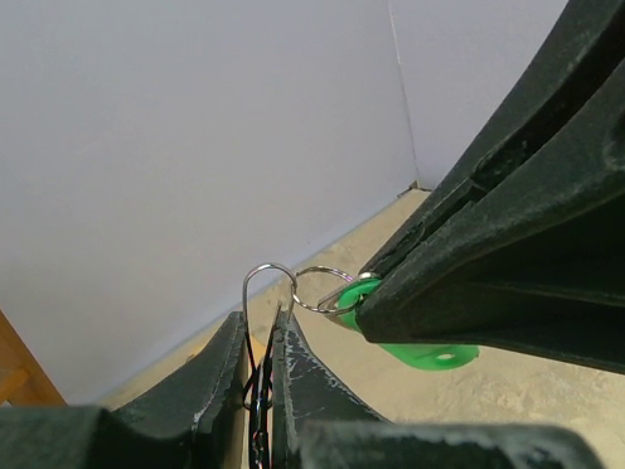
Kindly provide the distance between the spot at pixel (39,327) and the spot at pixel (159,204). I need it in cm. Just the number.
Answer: 20.9
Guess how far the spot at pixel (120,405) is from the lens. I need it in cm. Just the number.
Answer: 59.3
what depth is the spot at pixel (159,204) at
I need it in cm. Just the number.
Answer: 63.9
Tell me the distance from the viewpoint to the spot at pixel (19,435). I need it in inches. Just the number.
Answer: 1.2
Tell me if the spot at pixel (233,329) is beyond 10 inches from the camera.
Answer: No.
